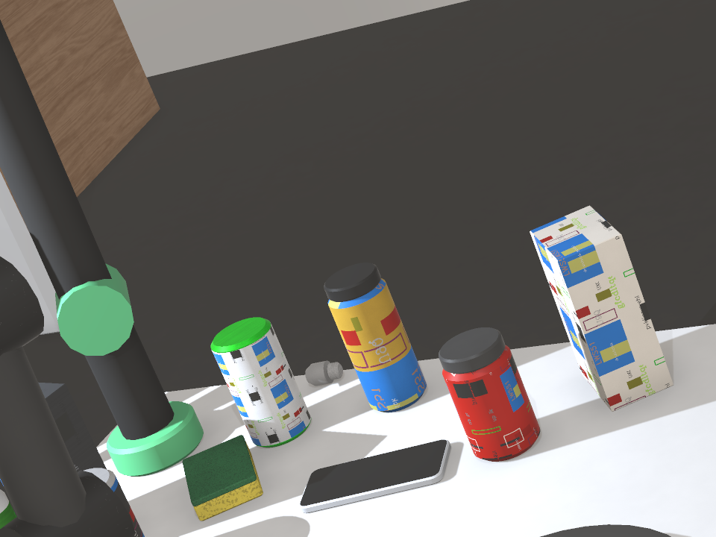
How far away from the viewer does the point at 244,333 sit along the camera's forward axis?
6.105 ft

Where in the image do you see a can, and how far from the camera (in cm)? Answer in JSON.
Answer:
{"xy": [261, 382], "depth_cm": 185.6}

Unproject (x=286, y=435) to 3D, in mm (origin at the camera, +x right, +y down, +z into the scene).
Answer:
(-73, 170, 1879)

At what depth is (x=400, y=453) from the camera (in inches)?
69.06

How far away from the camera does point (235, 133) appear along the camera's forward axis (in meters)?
6.13

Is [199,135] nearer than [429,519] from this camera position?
No

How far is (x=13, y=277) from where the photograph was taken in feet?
4.76

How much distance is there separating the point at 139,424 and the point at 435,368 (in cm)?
31.7

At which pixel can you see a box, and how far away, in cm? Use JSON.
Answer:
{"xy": [602, 307], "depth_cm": 165.9}

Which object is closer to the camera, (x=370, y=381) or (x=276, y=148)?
(x=370, y=381)

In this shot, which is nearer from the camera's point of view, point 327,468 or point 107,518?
point 107,518

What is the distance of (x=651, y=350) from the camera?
66.16 inches

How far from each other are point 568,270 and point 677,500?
24.0cm

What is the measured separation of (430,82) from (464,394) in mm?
4240

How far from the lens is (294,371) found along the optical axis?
164.06 inches

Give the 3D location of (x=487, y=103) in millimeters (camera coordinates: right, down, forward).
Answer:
(382, -487, 5428)

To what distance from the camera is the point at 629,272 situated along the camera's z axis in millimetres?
1653

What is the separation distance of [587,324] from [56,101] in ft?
15.39

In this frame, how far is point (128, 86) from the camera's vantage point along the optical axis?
261.00 inches
